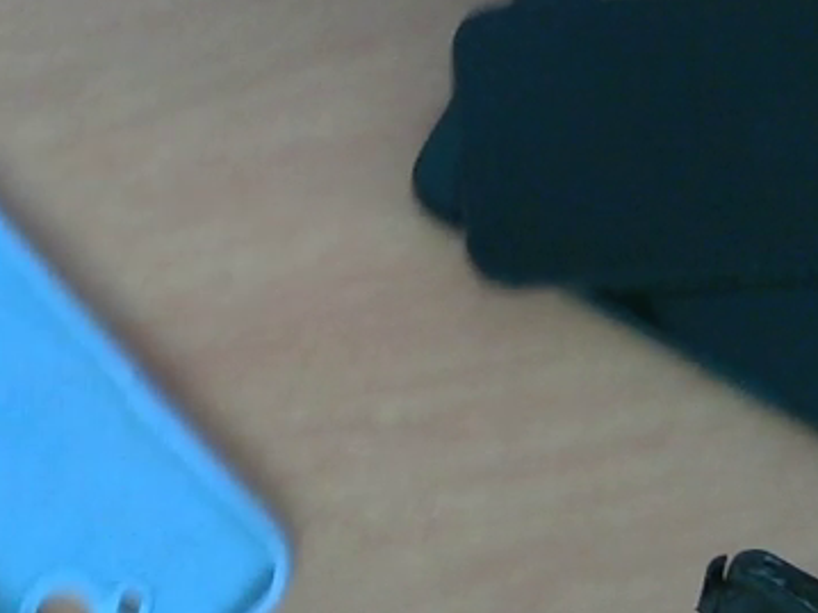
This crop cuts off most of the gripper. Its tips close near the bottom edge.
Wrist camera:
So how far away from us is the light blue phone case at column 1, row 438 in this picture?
approx. 9.4 inches
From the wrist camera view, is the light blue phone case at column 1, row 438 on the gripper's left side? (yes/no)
yes
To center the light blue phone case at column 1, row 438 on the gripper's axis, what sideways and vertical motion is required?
3.2 inches left / 2.7 inches down
